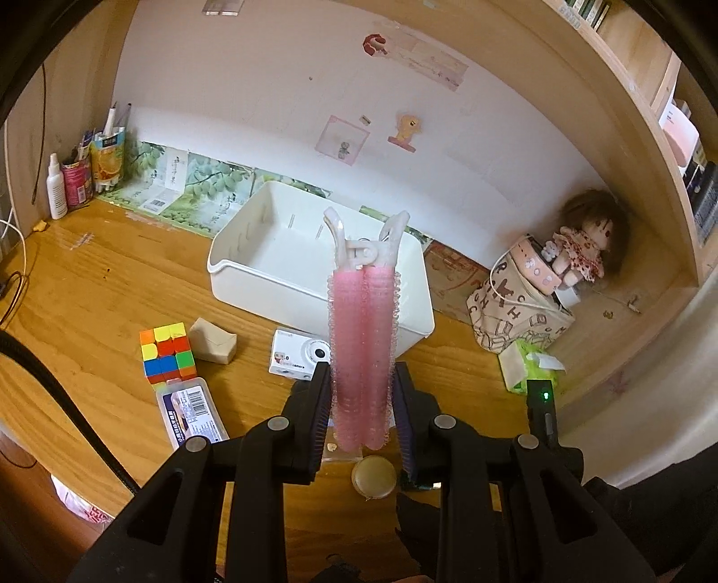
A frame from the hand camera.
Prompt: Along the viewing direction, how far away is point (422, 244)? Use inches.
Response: About 21 inches.

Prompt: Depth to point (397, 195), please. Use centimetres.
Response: About 47 centimetres.

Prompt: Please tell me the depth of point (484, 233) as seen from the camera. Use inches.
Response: About 20 inches.

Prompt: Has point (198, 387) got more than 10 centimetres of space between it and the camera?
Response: Yes.

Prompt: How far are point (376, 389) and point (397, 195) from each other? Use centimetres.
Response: About 44 centimetres.

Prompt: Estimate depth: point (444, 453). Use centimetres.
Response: About 7 centimetres.

